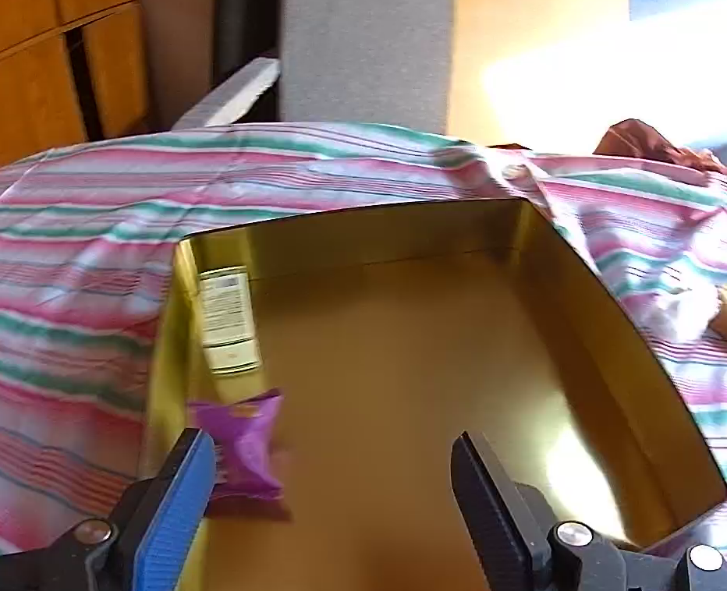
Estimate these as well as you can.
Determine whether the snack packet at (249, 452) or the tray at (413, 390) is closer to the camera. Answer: the snack packet
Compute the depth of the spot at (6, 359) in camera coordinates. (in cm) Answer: about 30.1cm
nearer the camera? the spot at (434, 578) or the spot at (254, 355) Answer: the spot at (434, 578)
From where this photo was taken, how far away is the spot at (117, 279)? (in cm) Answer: about 37.3cm
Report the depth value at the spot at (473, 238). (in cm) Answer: about 38.2cm
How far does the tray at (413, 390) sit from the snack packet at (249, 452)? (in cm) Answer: about 11.3cm
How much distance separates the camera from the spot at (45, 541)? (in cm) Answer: about 19.8cm
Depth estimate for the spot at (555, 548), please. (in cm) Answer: about 6.8cm
